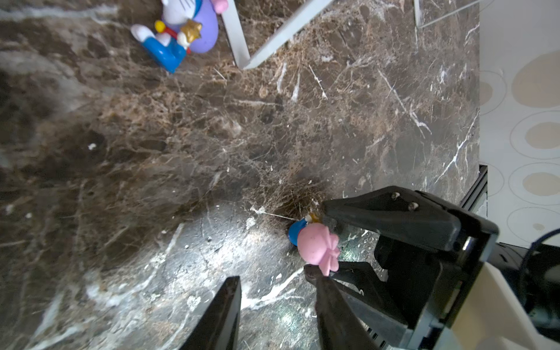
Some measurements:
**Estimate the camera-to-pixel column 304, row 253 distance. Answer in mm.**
149

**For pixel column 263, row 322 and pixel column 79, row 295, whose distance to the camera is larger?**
pixel column 263, row 322

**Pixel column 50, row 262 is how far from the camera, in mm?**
97

